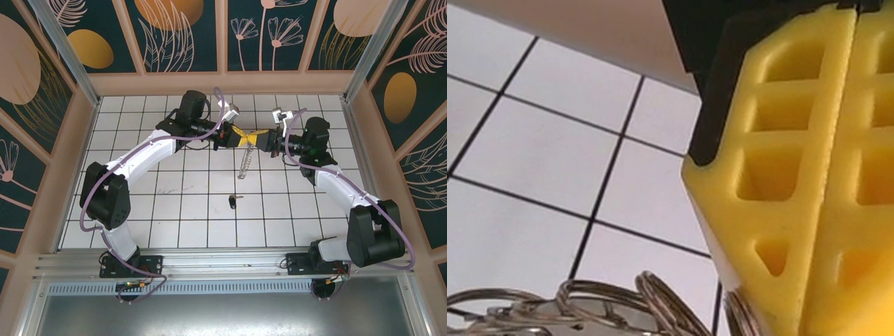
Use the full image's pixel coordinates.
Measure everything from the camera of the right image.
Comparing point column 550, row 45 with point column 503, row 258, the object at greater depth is point column 550, row 45.
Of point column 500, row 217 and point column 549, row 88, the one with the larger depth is point column 549, row 88.
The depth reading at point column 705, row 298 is 438 mm.
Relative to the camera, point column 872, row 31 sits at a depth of 105 mm.
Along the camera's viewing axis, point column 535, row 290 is 408 mm out.
